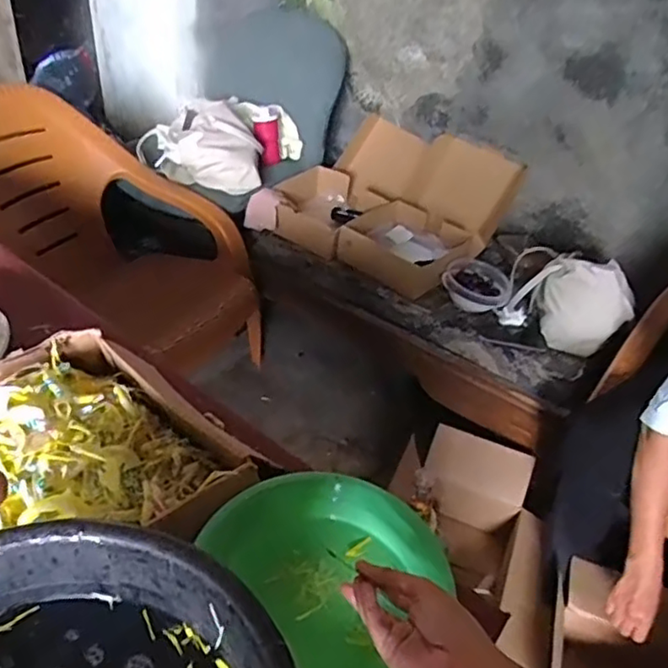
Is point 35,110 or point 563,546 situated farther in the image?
point 35,110

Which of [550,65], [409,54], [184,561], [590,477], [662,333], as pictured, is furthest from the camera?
[409,54]

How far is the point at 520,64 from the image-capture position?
1.62 metres

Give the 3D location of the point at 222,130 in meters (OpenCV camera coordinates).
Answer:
(-0.282, -0.513, 1.580)

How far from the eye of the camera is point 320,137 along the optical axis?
181.8 cm

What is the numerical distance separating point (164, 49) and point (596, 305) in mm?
1793

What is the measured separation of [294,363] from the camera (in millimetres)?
1790

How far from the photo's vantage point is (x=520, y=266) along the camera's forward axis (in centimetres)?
172.8

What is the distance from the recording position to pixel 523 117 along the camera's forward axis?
1.67 meters

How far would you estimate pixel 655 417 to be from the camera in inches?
42.63

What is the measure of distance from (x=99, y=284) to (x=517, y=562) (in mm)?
1195

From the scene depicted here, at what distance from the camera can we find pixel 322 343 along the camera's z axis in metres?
1.75

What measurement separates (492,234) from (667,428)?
864 mm

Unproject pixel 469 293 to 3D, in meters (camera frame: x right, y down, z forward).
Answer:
(0.332, -0.100, 1.537)

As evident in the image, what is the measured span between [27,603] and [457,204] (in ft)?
5.50

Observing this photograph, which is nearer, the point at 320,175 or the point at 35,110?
the point at 35,110

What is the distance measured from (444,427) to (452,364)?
0.16 meters

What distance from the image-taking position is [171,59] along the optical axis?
231.4cm

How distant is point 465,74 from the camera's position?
1.72 meters

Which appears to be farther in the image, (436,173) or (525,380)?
(436,173)

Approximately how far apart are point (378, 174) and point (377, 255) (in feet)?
1.80

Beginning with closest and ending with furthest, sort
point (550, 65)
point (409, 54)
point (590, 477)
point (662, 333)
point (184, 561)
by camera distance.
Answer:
point (184, 561) < point (590, 477) < point (662, 333) < point (550, 65) < point (409, 54)

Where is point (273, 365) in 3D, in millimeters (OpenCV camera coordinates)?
(-172, 90, 1788)
